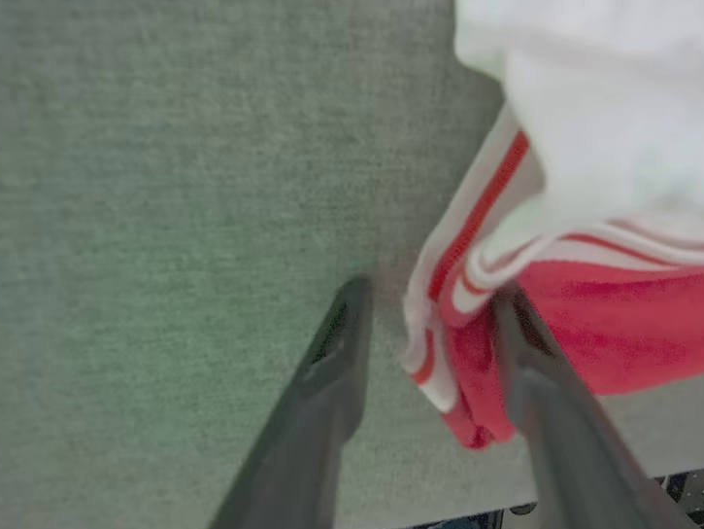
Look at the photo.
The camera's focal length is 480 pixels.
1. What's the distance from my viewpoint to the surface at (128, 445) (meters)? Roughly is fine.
It's roughly 0.11 m from the lens.
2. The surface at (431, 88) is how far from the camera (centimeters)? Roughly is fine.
7 cm or so.
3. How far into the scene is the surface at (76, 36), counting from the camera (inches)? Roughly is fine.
Looks like 3 in.
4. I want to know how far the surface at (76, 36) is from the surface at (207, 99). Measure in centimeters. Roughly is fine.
I get 2 cm.
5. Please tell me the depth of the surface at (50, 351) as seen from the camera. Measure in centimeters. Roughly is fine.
Roughly 10 cm from the viewpoint.
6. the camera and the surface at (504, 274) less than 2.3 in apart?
No.
